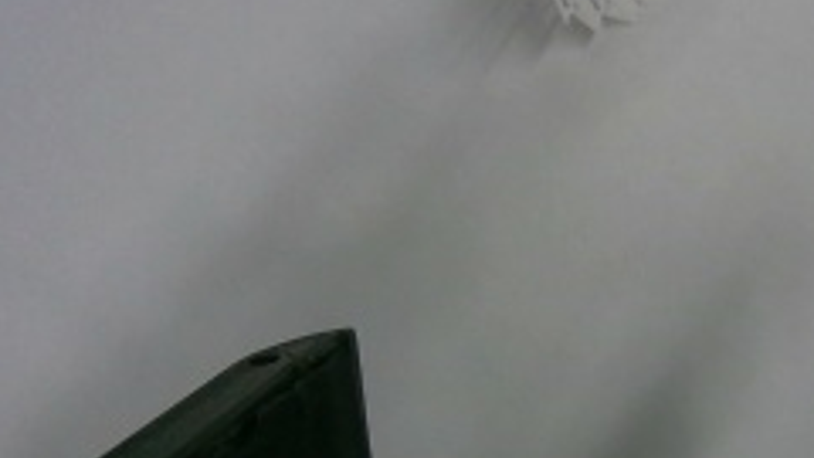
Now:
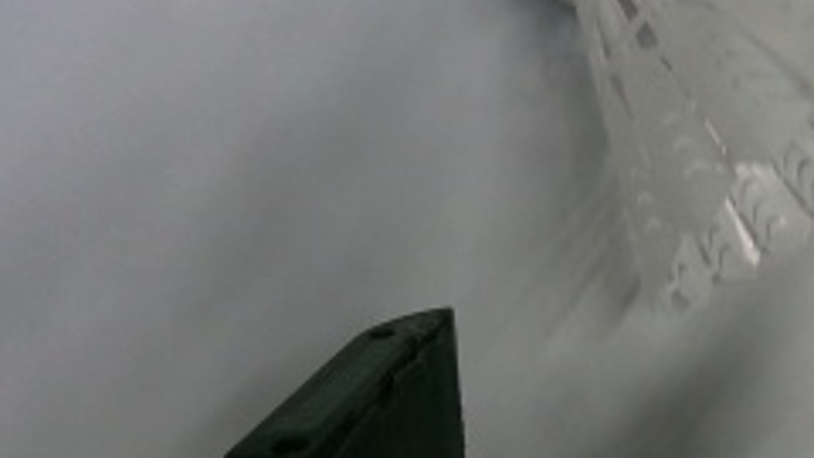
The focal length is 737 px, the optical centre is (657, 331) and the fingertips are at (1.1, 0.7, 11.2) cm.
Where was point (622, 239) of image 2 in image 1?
[537, 0]
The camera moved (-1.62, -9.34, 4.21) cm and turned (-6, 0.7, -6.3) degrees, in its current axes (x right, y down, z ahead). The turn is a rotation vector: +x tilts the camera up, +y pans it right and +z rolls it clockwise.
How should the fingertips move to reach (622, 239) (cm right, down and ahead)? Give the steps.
Same point in image 1: (537, 0)
Lens distortion: small
Corrected for the turn = (537, 0) rotated by (6, -0.7, 6.3) degrees = (564, -111)
Disparity in y = -111 - 239 = -350 px
Pixels from centre = -111 - 331 = -442 px
Depth = (focal length × move down - pixels from centre × move ahead) / disparity = (737 × (-9.34) - (-442) × 4.21) / (-350) = (-6883.58 - (-1860.82)) / (-350) = -5022.76 / (-350) = 14.4 cm
Right of the camera = (x - centre x) × depth / focal length = (622 - 657) × 14.4 / 737 = -0.7 cm
Down from the camera = (y - centre y) × depth / focal length = (239 - 331) × 14.4 / 737 = -1.8 cm
From the fingertips = (right, down, depth) - fingertips = (-0.7, -1.8, 14.4) - (1.1, 0.7, 11.2) = (-1.8, -2.5, 3.2) cm
If I closed now, would that point be between the fingertips? no
